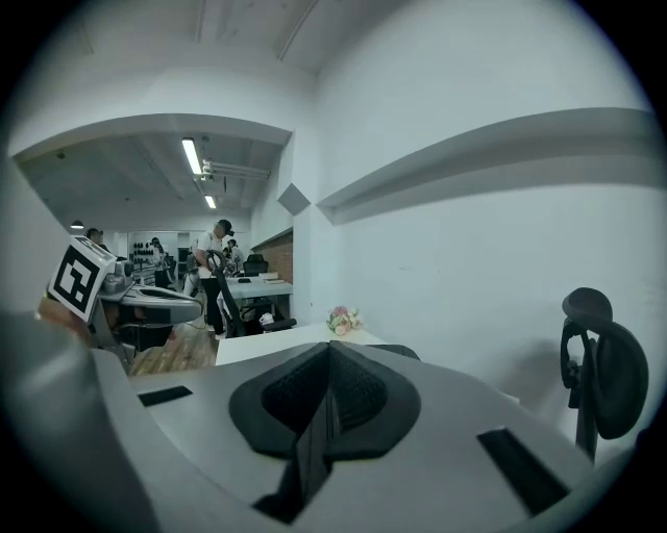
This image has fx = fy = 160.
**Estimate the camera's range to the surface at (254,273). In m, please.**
2.76 m.

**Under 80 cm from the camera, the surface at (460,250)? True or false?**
True.

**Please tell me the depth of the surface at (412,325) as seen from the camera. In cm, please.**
65 cm.

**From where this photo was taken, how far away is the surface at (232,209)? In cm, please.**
473 cm.

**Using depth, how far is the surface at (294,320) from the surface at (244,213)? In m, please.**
5.26 m.

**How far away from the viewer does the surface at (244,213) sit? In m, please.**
4.93 m.

